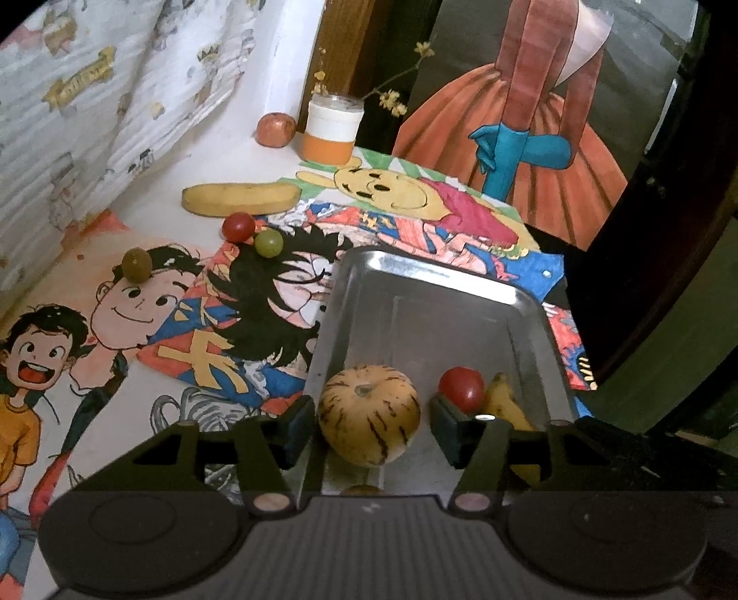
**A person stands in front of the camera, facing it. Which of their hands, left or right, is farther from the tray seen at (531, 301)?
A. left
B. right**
B

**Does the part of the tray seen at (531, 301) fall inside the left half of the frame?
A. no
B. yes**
A

